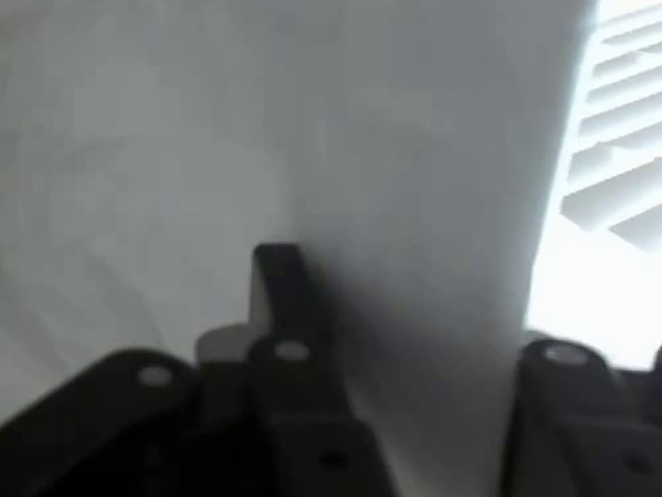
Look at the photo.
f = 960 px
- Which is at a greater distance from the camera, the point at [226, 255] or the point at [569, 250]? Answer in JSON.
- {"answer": "point at [569, 250]"}
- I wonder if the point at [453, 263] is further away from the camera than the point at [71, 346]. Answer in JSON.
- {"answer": false}
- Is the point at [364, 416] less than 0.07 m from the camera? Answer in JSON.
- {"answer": false}
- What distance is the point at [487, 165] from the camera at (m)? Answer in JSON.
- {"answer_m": 0.137}
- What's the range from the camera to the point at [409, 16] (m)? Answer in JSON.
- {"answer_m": 0.142}
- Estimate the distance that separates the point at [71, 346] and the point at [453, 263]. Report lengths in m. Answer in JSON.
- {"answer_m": 0.098}
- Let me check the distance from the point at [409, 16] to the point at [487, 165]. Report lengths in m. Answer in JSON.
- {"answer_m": 0.025}
